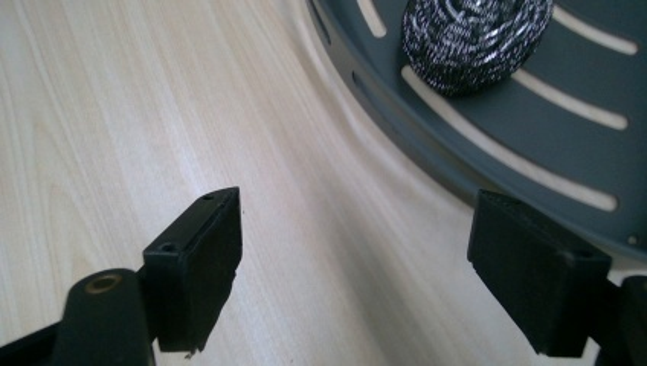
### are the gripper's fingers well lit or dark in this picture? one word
dark

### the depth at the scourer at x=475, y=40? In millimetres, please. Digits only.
132

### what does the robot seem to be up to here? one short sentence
it seems to be moving an open, empty gripper near a tray with a scourer on it.

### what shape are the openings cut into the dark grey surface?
long narrow slots with rounded ends

